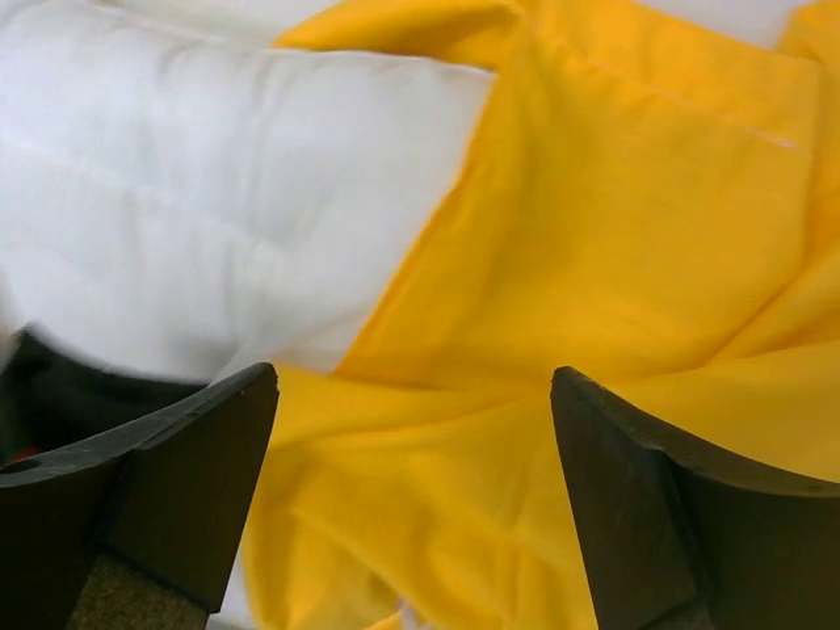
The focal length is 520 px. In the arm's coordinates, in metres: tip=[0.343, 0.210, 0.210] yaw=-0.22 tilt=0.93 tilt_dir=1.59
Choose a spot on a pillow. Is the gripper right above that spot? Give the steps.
Pillow: pixel (197, 171)
Going straight down, the gripper lands at: (497, 352)
Offset right in the image ≈ -0.172 m
Offset up in the image ≈ 0.105 m
Image right, in the arm's axes = (cos(yaw), sin(yaw)) = (cos(-0.22), sin(-0.22)) = (0.976, -0.218)
Image up, in the arm's axes = (-sin(yaw), cos(yaw)) = (0.218, 0.976)
Move = offset right × image right + offset up × image up = -0.172 × (0.976, -0.218) + 0.105 × (0.218, 0.976) = (-0.145, 0.140) m
Goal = tip + move = (0.343, 0.210) + (-0.145, 0.140) = (0.198, 0.350) m
Length of the move = √((-0.145)² + 0.140²) = 0.202 m
Lined up (within 0.02 m)? 0.202 ≥ 0.02, so no
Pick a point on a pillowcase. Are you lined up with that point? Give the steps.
Pillowcase: pixel (617, 250)
Going straight down, the gripper lands at: (497, 352)
Offset right in the image ≈ 0.063 m
Offset up in the image ≈ 0.055 m
Image right, in the arm's axes = (cos(yaw), sin(yaw)) = (cos(-0.22), sin(-0.22)) = (0.976, -0.218)
Image up, in the arm's axes = (-sin(yaw), cos(yaw)) = (0.218, 0.976)
Move = offset right × image right + offset up × image up = 0.063 × (0.976, -0.218) + 0.055 × (0.218, 0.976) = (0.073, 0.040) m
Goal = tip + move = (0.343, 0.210) + (0.073, 0.040) = (0.416, 0.250) m
Length of the move = √(0.073² + 0.040²) = 0.083 m
Lined up (within 0.02 m)? 0.083 ≥ 0.02, so no
